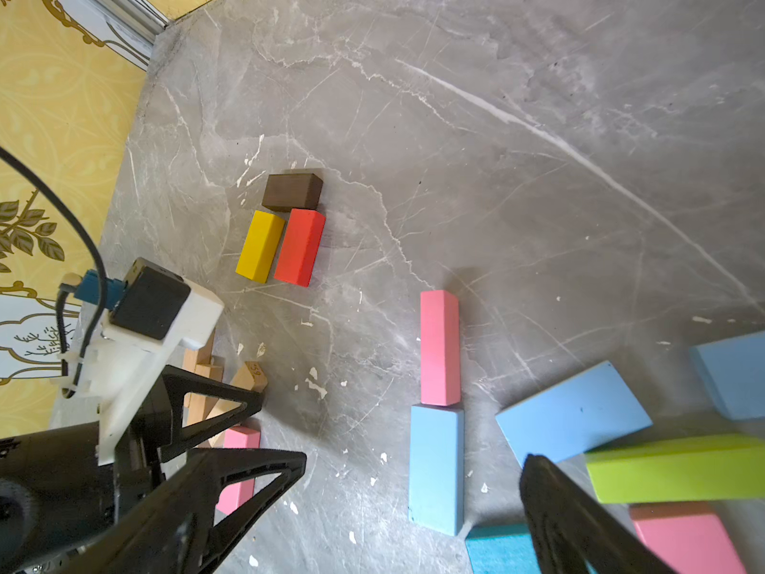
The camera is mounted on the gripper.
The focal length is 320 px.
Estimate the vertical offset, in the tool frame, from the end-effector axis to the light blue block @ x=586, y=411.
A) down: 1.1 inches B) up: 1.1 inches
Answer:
A) down: 1.1 inches
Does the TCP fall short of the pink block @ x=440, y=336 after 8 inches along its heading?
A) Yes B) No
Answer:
B) No
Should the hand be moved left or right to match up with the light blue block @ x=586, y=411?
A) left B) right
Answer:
B) right
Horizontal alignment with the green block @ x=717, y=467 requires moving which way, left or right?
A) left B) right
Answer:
B) right
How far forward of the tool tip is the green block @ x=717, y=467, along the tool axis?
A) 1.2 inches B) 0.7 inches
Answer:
B) 0.7 inches
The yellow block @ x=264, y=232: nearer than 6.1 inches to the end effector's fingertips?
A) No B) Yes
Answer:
A) No
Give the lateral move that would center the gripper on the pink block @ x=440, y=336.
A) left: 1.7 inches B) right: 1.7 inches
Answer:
B) right: 1.7 inches
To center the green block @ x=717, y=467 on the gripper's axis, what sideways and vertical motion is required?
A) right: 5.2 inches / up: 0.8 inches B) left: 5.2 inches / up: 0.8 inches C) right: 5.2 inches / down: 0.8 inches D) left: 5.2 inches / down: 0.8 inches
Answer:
C) right: 5.2 inches / down: 0.8 inches
